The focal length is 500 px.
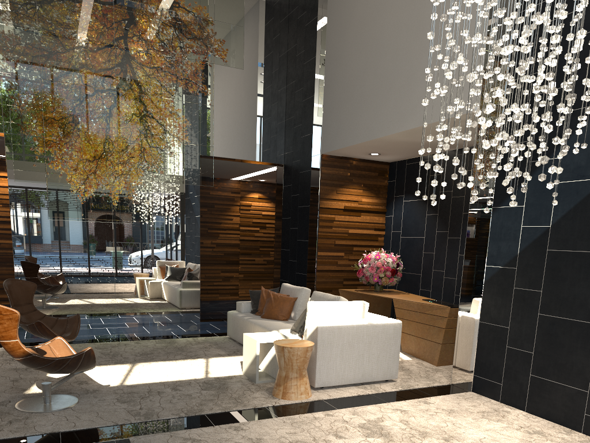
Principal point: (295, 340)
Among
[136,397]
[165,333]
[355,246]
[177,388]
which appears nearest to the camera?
[136,397]

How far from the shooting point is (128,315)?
27.0 ft

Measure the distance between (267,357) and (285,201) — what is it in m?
4.43

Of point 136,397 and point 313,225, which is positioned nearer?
point 136,397

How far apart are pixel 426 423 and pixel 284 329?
7.54 feet

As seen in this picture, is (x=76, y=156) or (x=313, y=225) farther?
(x=313, y=225)

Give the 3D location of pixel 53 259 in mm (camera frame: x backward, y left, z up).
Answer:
(-7568, 3682, 1243)

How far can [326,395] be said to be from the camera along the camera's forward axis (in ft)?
15.9

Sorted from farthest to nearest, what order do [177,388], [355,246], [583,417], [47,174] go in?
1. [355,246]
2. [47,174]
3. [177,388]
4. [583,417]

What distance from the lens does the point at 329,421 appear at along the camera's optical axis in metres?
4.14

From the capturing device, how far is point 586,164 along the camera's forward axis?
156 inches

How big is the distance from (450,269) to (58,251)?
587cm

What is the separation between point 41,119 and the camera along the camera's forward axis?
6.38 metres

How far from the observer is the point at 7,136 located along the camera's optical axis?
6.25 meters

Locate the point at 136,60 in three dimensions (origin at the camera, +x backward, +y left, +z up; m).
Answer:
(-6.72, 2.14, 3.79)

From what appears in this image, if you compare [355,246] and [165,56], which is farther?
[355,246]

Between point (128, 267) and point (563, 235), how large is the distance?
631 centimetres

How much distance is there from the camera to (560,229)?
164 inches

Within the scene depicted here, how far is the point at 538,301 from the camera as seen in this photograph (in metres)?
4.41

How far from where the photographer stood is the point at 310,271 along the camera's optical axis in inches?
323

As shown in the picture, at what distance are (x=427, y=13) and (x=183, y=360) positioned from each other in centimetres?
477

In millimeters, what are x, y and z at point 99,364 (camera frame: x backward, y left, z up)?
(-5650, 2224, -271)

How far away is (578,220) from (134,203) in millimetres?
5574
